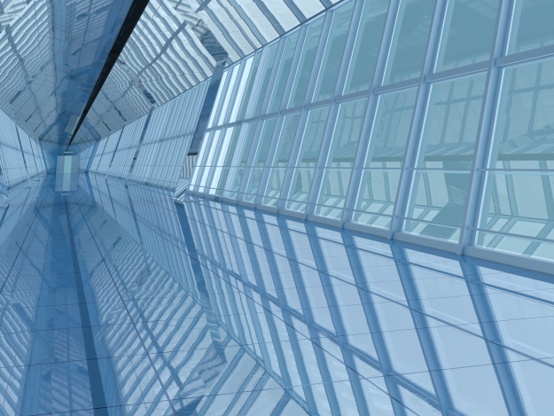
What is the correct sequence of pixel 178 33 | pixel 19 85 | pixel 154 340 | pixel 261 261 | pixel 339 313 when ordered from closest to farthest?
pixel 154 340 < pixel 339 313 < pixel 261 261 < pixel 178 33 < pixel 19 85

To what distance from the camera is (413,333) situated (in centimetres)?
541

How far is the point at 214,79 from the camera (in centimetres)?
2438

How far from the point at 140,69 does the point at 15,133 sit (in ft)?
64.9

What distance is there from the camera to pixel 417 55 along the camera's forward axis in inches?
1394

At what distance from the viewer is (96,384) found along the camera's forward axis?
14.6ft

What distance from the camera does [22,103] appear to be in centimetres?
3924

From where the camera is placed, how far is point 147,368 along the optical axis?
15.5 ft

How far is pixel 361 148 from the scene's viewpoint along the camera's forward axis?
1321cm

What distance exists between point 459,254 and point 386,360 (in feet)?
15.8

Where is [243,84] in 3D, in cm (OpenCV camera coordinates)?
(-105, -362, 2329)

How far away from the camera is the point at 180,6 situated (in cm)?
1271

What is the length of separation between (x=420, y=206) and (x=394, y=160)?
2382mm

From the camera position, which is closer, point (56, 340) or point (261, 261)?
point (56, 340)

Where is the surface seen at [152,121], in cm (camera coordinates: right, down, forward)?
(-670, -447, 4154)

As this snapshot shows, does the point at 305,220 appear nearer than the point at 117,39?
Yes

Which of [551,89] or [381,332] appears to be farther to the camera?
[551,89]

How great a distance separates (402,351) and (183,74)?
2366 cm

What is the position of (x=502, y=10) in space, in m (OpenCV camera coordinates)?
(2.89, -2.41, 9.35)

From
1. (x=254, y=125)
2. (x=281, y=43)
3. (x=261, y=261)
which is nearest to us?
(x=261, y=261)

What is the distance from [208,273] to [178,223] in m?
6.60

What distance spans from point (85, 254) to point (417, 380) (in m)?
6.79

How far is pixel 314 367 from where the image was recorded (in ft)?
15.3
